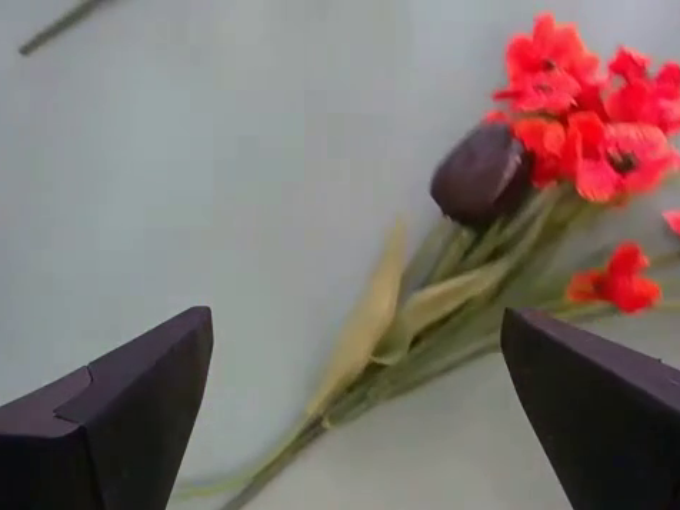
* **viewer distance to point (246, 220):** 26 centimetres
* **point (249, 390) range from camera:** 24 centimetres
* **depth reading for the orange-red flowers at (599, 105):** 20 centimetres
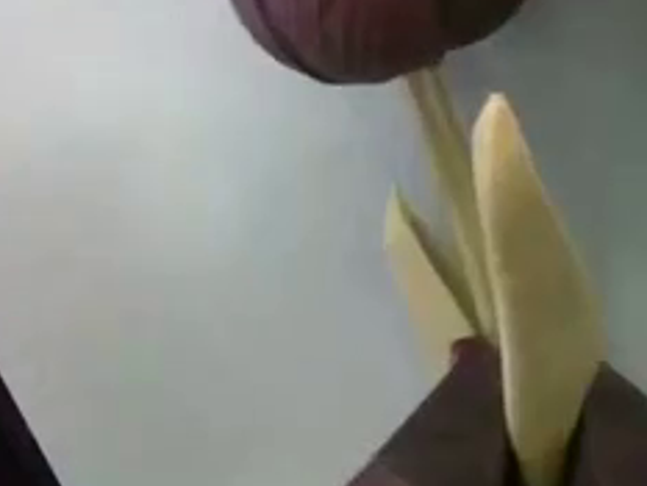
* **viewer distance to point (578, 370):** 9 centimetres
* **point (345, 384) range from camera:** 12 centimetres
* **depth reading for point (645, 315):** 11 centimetres
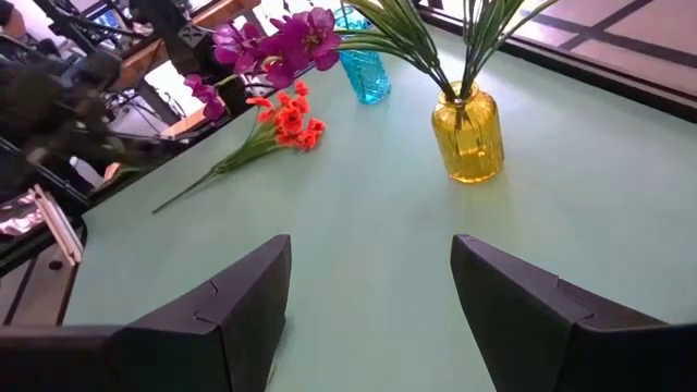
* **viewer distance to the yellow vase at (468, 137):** 33 centimetres
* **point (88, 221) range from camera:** 66 centimetres
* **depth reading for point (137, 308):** 45 centimetres
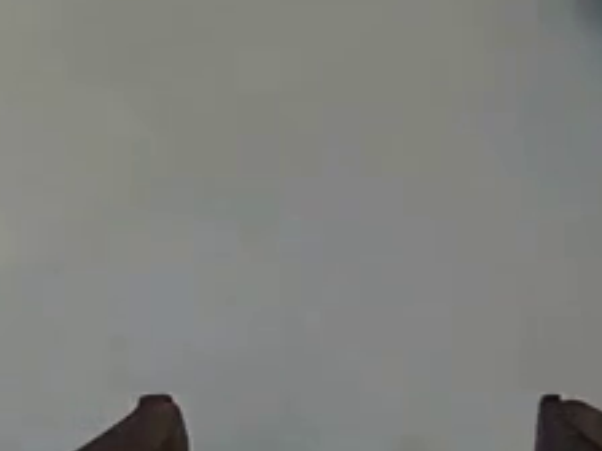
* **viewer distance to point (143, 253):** 19 centimetres
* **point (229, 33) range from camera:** 20 centimetres
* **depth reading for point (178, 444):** 9 centimetres
